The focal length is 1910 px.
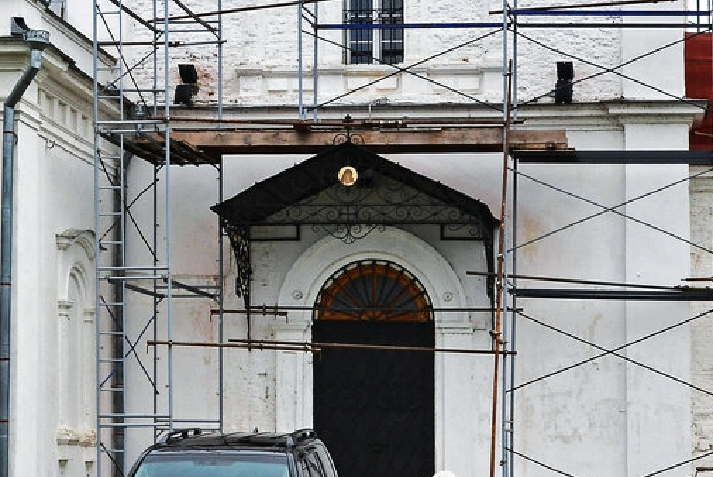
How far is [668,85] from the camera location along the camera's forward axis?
23294 millimetres

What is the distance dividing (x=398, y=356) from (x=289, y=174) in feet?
10.4

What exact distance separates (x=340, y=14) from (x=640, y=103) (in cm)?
391

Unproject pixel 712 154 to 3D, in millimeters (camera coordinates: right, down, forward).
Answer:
(4214, -997, 22878)

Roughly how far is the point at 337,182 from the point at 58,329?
359 centimetres

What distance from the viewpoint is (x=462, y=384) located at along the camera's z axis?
23.1m

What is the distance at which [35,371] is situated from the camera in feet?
65.8

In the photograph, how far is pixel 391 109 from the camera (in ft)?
76.4

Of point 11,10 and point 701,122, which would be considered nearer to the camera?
point 11,10

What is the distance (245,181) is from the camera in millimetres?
23421

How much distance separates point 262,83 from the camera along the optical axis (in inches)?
930

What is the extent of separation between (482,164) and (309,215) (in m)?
2.19

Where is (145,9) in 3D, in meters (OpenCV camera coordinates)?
(-2.63, -2.86, 23.69)

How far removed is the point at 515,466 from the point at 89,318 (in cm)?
538

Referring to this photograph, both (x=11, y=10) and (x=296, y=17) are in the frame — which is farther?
(x=296, y=17)

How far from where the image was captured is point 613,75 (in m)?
23.4

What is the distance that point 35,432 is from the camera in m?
20.1

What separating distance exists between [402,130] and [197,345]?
10.9 ft

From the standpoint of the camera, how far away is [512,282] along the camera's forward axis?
74.9 ft

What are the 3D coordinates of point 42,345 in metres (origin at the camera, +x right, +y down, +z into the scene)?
(-3.36, 1.14, 20.35)
